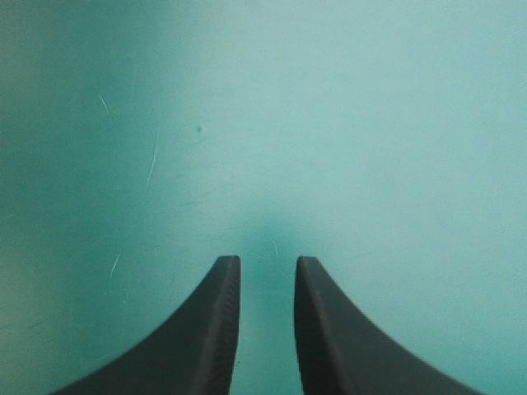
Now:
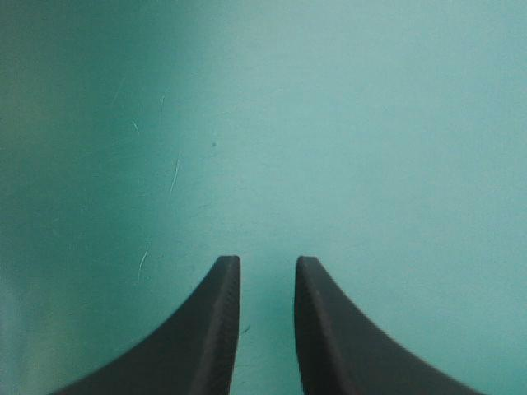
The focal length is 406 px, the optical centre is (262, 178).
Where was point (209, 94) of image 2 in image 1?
[193, 66]
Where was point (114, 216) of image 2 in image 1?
[85, 213]
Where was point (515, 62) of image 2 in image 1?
out of view
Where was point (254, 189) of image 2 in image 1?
[247, 182]
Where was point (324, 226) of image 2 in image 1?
[326, 225]
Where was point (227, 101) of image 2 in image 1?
[215, 75]
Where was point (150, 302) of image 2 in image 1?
[129, 311]
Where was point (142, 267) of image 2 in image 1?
[119, 271]
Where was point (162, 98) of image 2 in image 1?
[137, 70]
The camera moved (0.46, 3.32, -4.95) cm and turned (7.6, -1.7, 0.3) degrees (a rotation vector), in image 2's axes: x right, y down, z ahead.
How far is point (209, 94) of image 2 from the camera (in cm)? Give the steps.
Match in image 1: (193, 66)
Lens distortion: small
With the camera's turn undone = (193, 66) rotated by (-7.6, 1.7, -0.3) degrees = (207, 123)
Disparity in y = 123 - 94 = 29 px
Pixels from centre = 123 - 178 = -55 px
Depth = (focal length * move down - pixels from centre * move ahead) / disparity = (406 * 3.32 - (-55) * (-4.95)) / 29 = (1347.92 - 272.25) / 29 = 1075.67 / 29 = 37.1 cm
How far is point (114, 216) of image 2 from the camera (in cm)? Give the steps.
Match in image 1: (85, 213)
Lens distortion: small
With the camera's turn undone = (85, 213) rotated by (-7.6, 1.7, -0.3) degrees = (96, 268)
Disparity in y = 268 - 216 = 52 px
Pixels from centre = 268 - 178 = 90 px
Depth = (focal length * move down - pixels from centre * move ahead) / disparity = (406 * 3.32 - 90 * (-4.95)) / 52 = (1347.92 - (-445.5)) / 52 = 1793.42 / 52 = 34.5 cm
